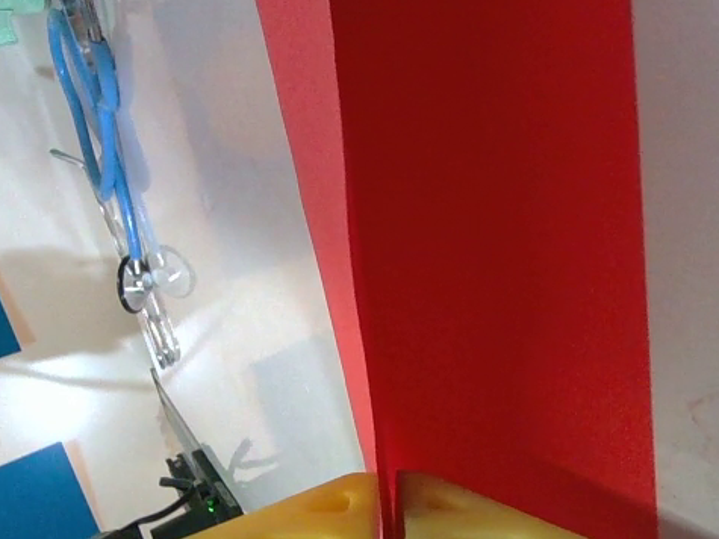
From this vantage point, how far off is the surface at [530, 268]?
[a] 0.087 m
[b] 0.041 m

[a]

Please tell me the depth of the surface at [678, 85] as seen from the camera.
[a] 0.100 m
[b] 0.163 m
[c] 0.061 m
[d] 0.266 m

[c]

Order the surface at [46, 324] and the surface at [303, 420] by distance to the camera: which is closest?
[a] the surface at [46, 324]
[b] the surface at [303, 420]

[b]

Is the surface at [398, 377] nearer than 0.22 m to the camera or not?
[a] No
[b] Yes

[b]

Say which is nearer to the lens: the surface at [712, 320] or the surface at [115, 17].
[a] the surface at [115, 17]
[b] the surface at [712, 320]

[b]

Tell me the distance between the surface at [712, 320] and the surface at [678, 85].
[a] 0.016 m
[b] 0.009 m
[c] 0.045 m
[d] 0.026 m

[d]

